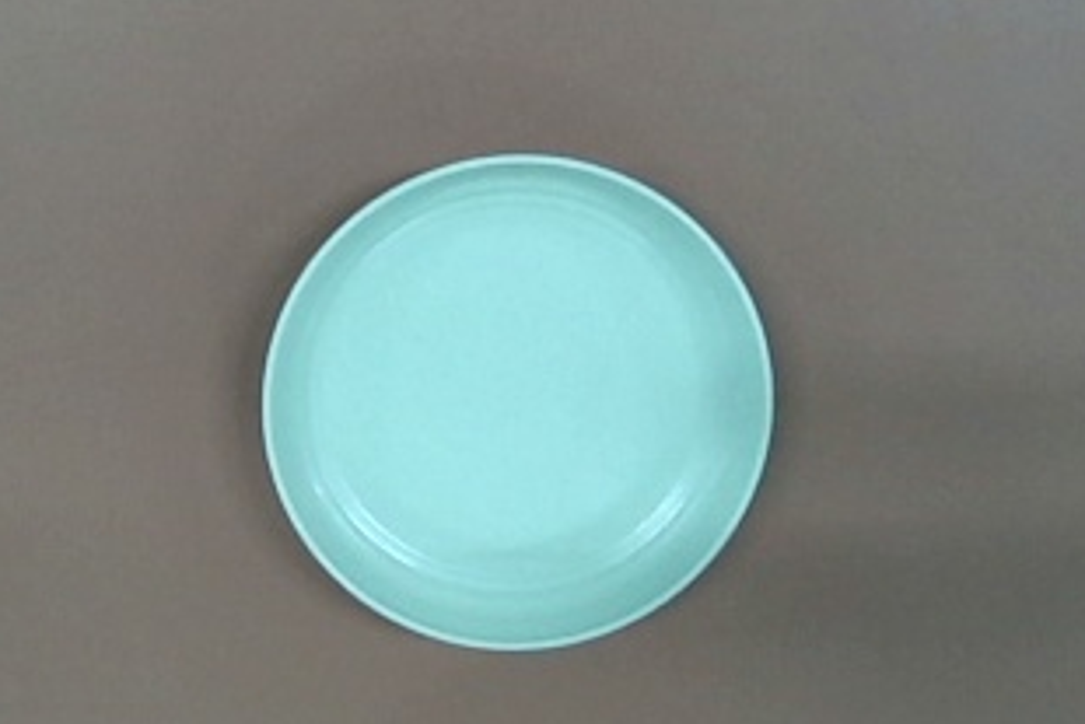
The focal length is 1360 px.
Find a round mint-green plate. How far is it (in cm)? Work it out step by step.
Pixel: (519, 365)
Endpoints: (264, 403), (771, 403)
Size in pixels = 771 - 264 = 507 px
Actual size ≈ 19.7 cm
Distance = focal length * actual size / size in pixels = 1360 * 19.7 / 507 = 52.8 cm
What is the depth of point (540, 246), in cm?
53.4
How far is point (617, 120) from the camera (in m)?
0.531
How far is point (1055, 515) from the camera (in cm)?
55.8
